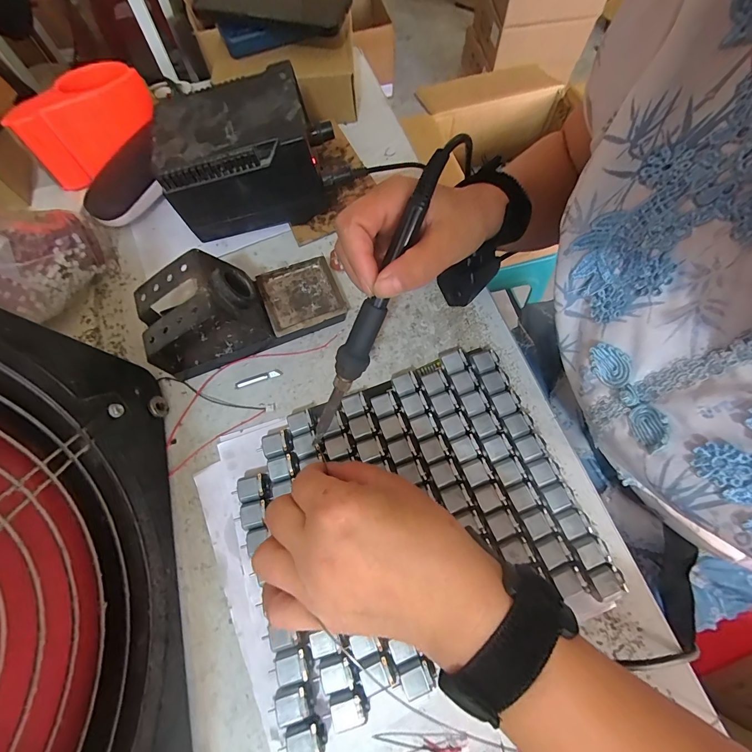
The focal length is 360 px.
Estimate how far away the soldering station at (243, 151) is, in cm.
36.2
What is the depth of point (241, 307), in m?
0.28
